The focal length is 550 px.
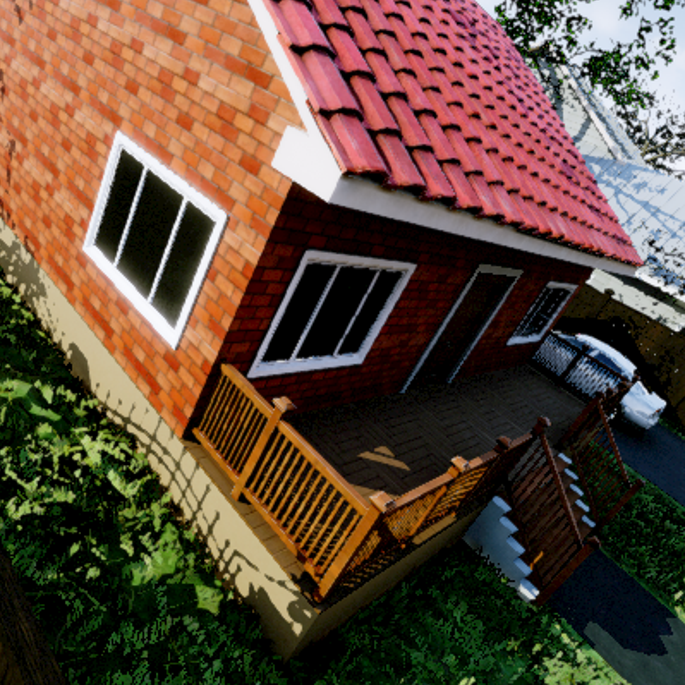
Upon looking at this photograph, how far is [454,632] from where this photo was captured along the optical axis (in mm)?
5846

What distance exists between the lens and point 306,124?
3715 mm

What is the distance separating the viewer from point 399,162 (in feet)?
13.5

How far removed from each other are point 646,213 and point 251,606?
21186 millimetres

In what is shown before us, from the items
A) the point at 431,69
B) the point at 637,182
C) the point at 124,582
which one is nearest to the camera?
the point at 124,582

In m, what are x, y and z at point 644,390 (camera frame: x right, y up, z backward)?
(7.68, -1.23, -15.19)

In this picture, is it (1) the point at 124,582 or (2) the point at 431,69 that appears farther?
(2) the point at 431,69

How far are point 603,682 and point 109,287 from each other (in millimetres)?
6922

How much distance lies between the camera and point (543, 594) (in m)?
6.84

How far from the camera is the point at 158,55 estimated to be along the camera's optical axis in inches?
200

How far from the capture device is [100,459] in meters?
5.12

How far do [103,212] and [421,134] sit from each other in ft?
11.4

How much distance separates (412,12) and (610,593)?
808 cm

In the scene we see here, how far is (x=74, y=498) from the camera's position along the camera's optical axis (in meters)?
4.57

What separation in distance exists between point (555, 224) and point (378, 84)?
348 cm

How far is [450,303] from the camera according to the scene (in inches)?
310

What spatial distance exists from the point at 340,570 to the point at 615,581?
19.5ft

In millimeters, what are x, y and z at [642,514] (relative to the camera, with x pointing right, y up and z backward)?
(5318, -3078, -10609)

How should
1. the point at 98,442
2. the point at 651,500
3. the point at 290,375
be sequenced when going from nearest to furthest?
1. the point at 98,442
2. the point at 290,375
3. the point at 651,500

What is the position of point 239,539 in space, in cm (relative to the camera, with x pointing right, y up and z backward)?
(-91, -171, -471)

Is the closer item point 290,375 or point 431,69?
point 290,375

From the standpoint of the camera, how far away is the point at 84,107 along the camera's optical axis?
5.89m

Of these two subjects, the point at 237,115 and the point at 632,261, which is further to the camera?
the point at 632,261
